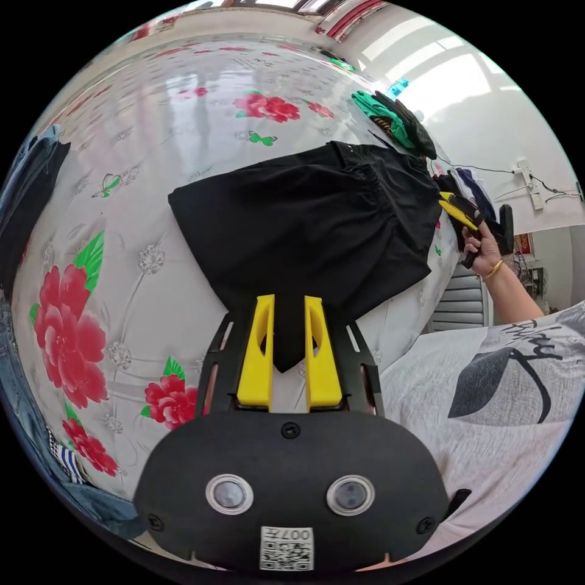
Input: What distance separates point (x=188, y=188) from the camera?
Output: 180 mm
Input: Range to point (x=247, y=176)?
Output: 206 mm
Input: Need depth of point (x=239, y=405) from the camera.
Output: 61 mm
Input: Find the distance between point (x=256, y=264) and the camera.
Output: 216 mm
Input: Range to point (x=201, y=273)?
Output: 194 mm
